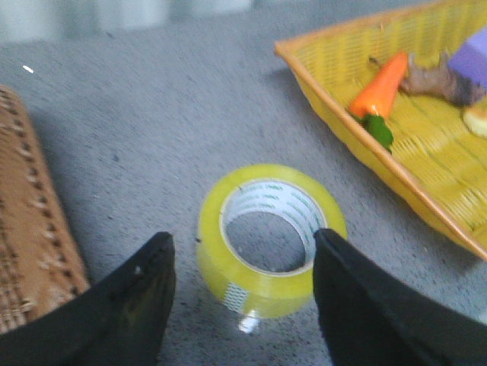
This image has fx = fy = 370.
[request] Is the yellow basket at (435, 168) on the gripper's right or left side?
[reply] right
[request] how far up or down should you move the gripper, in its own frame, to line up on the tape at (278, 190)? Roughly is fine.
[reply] down 6 cm
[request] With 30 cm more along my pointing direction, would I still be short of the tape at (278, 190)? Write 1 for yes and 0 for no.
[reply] 0
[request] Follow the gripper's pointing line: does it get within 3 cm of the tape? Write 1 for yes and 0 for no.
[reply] 0
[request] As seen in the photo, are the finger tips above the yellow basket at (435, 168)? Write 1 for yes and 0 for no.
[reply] 0
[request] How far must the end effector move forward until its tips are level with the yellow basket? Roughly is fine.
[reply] around 27 cm
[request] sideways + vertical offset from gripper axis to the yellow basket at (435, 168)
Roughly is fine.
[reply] right 20 cm, then down 7 cm
